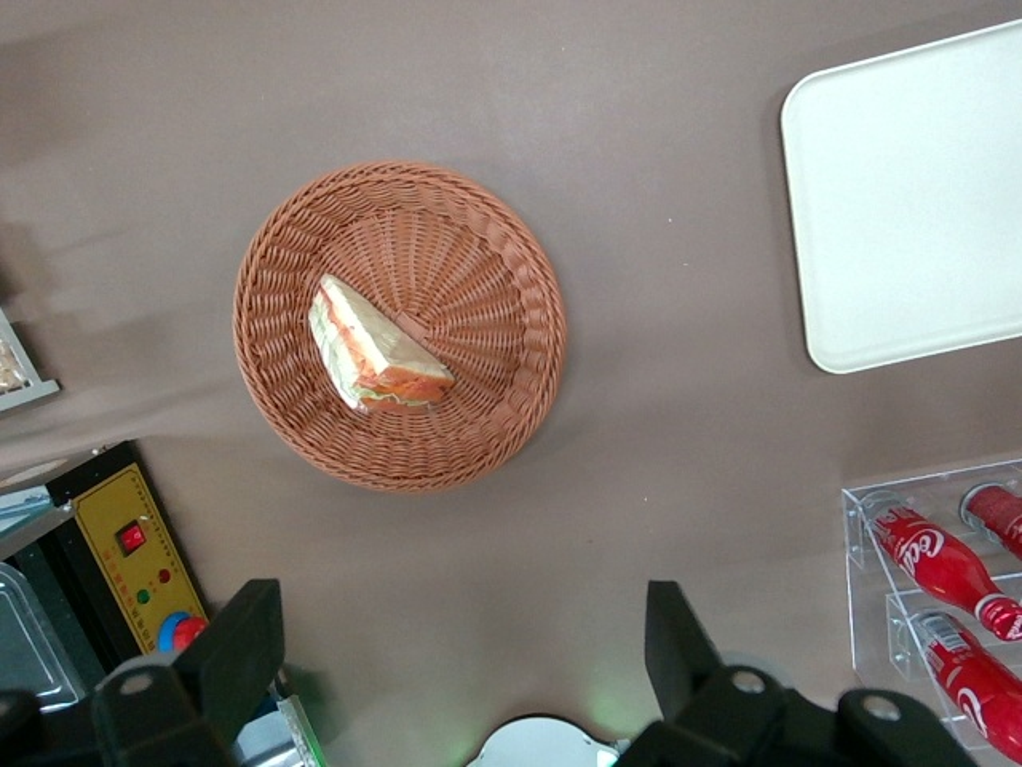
1. Point to the triangular white-bread sandwich, then give the depth in millimetres.
(372, 350), 482 millimetres
